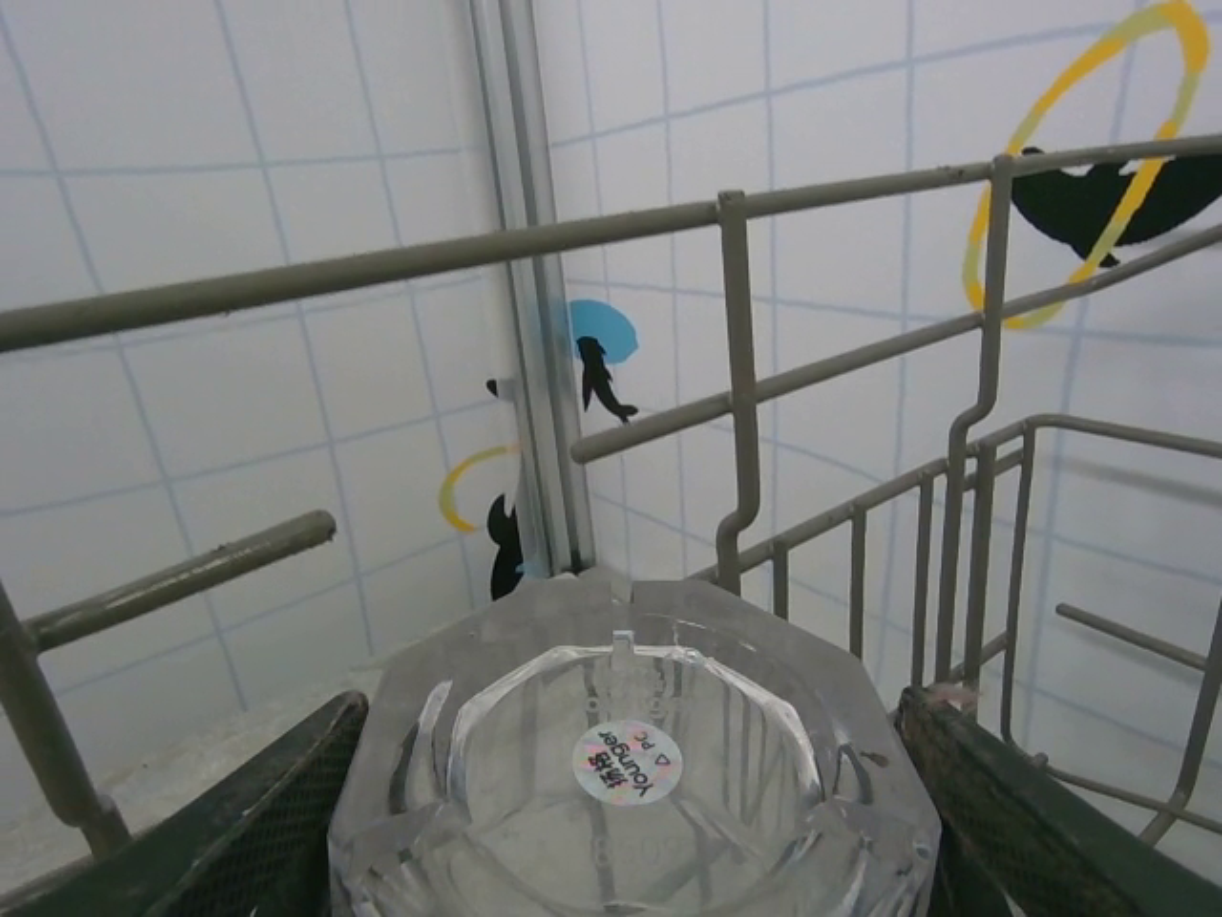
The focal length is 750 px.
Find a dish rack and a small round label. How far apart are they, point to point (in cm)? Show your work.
Dish rack: at (69, 319), depth ≈ 8.7 cm
Small round label: at (625, 763), depth ≈ 8.8 cm
Offset in the image plane ≈ 8.4 cm
Depth offset = 8.8 - 8.7 = 0.1 cm
Distance = sqrt(offset in the image plane^2 + depth offset^2) = sqrt(8.4^2 + 0.1^2) = 8.4 cm
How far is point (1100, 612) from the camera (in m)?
0.284
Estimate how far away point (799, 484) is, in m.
0.392
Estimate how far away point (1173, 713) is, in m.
0.270
